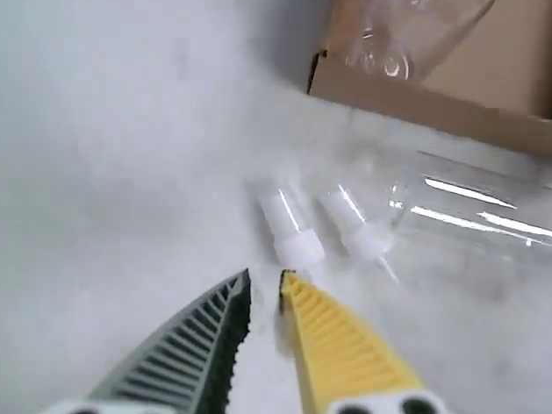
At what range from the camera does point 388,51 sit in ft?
0.699

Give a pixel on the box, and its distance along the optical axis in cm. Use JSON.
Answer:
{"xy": [415, 101], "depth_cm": 18.7}

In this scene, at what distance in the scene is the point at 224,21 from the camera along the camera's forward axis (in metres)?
0.214

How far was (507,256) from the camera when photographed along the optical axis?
21.3 centimetres

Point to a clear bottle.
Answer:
(472,216)

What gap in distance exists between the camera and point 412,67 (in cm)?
21.4

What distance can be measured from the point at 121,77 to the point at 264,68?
7.5 cm

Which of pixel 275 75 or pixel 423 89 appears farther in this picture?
pixel 275 75

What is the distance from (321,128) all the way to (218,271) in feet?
0.305

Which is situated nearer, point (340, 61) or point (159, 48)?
point (340, 61)

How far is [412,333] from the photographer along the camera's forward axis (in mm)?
207

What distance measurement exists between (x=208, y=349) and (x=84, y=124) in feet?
0.517

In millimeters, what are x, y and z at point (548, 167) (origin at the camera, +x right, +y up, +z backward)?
(148, 21, -217)

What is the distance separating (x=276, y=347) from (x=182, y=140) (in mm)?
118

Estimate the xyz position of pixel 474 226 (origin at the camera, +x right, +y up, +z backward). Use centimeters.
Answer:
(10.6, -1.1, -21.3)

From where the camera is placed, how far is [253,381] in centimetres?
20.1

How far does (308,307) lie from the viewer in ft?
0.379

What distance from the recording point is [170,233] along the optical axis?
203 millimetres
